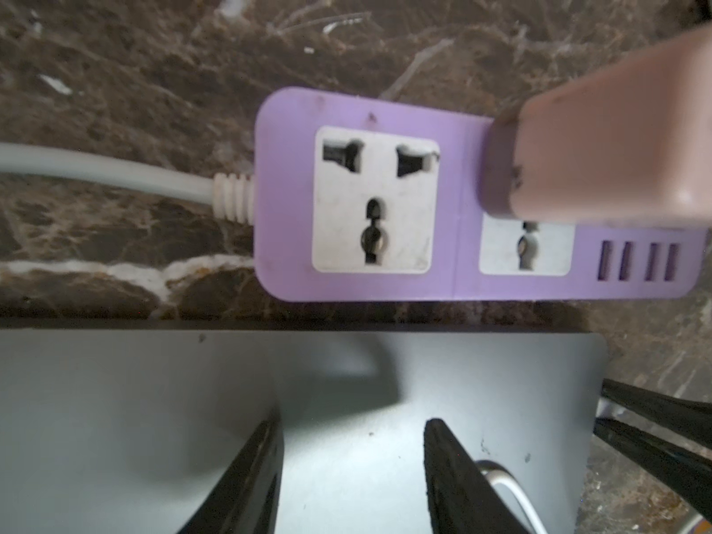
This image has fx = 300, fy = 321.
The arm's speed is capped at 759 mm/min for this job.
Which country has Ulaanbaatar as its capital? Ulaanbaatar is the capital of Mongolia.
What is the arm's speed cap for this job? 759 mm/min
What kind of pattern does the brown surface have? Marbled, with pale veins
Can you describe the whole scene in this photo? A purple power strip with white sockets lies on a brown marbled surface, with a pale pink block sitting over one end and a white cable leaving the other. In front of it is a flat grey panel, and dark gripper fingers reach in from the bottom edge.
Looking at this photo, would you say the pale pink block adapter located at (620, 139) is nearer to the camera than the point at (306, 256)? yes
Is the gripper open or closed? Open
